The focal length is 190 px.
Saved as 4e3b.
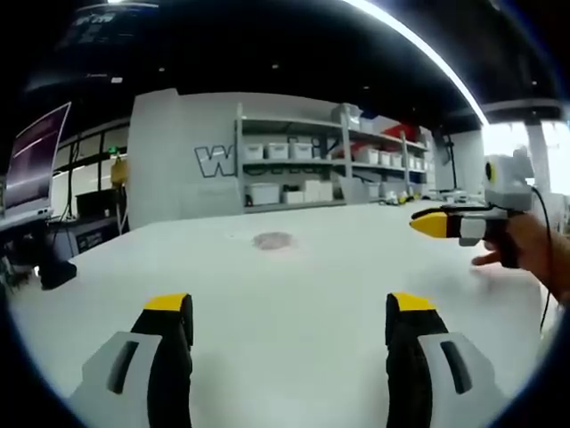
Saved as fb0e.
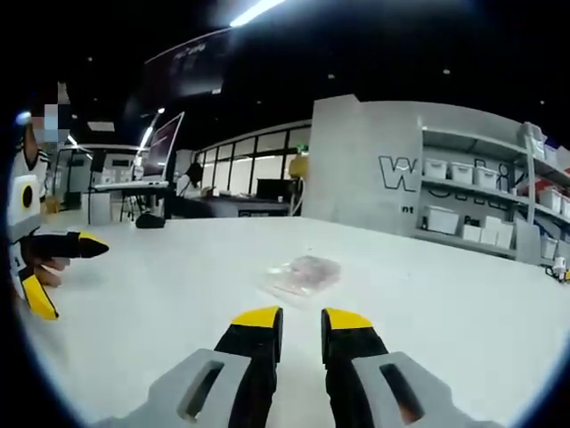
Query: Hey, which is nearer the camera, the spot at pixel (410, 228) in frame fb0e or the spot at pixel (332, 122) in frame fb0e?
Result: spot at pixel (410, 228) in frame fb0e
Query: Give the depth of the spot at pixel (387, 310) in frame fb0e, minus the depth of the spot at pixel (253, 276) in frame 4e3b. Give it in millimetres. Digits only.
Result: -60
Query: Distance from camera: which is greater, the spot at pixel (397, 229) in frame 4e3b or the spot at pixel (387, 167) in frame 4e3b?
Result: spot at pixel (387, 167) in frame 4e3b
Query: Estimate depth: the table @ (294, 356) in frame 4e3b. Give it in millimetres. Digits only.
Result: 108
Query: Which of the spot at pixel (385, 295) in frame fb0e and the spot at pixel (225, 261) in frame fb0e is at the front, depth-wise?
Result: spot at pixel (385, 295) in frame fb0e
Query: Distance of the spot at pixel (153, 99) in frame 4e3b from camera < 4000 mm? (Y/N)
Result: Y
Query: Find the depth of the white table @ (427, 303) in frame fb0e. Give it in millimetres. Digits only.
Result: 202
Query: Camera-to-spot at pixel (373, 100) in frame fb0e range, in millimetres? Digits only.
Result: 2249
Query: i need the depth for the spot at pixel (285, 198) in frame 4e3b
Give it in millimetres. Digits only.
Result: 2618
